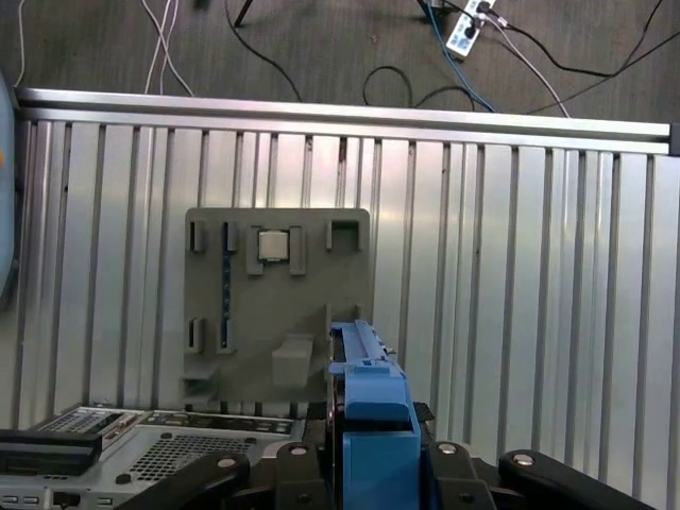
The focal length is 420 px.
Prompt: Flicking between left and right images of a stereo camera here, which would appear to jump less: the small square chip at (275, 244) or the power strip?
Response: the power strip

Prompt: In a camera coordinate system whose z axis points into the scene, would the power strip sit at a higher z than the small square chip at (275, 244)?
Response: yes

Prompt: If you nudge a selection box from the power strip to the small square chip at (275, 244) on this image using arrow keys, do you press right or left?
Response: left

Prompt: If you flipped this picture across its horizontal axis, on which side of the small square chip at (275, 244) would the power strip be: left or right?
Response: right

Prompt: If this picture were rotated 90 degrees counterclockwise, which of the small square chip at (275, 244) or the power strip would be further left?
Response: the power strip

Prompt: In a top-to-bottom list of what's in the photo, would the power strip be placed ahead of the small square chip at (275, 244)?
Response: yes

